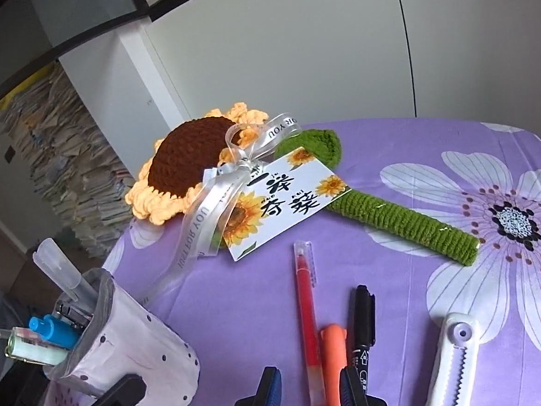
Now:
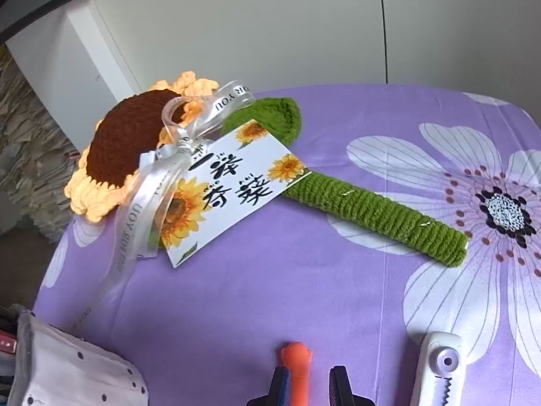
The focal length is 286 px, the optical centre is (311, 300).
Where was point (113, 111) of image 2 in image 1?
[175, 131]
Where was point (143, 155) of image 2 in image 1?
[206, 171]
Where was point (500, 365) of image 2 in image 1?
[511, 345]
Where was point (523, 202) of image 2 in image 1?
[530, 213]
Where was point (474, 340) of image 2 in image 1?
[488, 324]
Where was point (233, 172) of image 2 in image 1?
[286, 188]
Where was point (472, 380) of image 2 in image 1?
[486, 356]
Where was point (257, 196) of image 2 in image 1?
[307, 207]
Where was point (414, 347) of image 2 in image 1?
[435, 328]
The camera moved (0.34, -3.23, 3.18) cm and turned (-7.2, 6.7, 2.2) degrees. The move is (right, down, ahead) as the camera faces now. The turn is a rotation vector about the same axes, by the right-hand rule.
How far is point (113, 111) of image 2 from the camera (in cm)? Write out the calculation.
Same point in image 1: (175, 131)
Lens distortion: too large to triangulate
Depth by eye: about 18.9 cm
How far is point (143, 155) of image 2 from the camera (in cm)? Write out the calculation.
Same point in image 1: (206, 171)
Lens distortion: too large to triangulate
Depth by eye: about 18.6 cm
